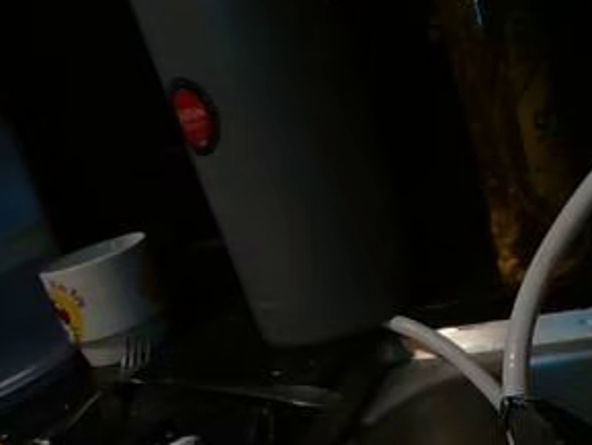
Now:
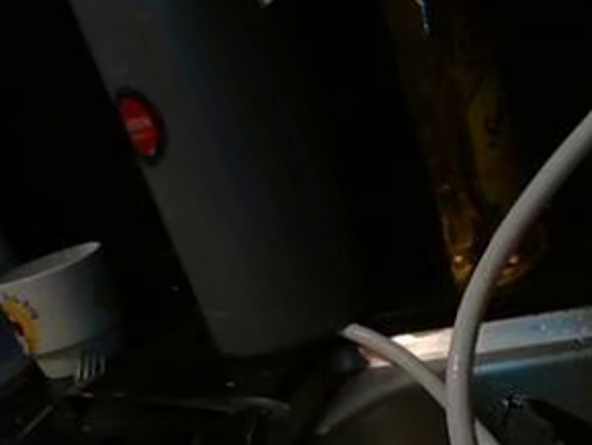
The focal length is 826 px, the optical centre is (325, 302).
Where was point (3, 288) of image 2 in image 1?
[50, 276]
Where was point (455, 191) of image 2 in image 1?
[505, 185]
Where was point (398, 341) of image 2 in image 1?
[444, 333]
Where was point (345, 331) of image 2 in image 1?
[390, 322]
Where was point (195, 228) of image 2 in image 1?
[244, 219]
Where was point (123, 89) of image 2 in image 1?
[178, 80]
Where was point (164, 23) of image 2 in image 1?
[220, 15]
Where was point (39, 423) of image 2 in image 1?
[90, 408]
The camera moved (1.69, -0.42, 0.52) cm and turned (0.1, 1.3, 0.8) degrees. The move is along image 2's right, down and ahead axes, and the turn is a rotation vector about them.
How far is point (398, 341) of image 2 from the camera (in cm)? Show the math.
Same point in image 1: (444, 333)
Lens distortion: small
With the camera's turn undone = (444, 333) rotated by (-0.1, -1.3, -0.8) degrees = (425, 333)
Disparity in x = 425 - 398 = 27 px
Pixels from centre = 425 - 325 = 100 px
Depth = (focal length · move right - pixels from centre · move ahead) / disparity = (826 · 1.69 - 100 · 0.52) / 27 = (1395.94 - 52) / 27 = 1343.94 / 27 = 49.8 cm
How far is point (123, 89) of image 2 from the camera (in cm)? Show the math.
Same point in image 1: (178, 80)
Lens distortion: small
With the camera's turn undone = (178, 80) rotated by (-0.1, -1.3, -0.8) degrees = (156, 83)
Disparity in x = 156 - 123 = 33 px
Pixels from centre = 156 - 325 = -169 px
Depth = (focal length · move right - pixels from centre · move ahead) / disparity = (826 · 1.69 - (-169) · 0.52) / 33 = (1395.94 - (-87.88)) / 33 = 1483.82 / 33 = 45.0 cm
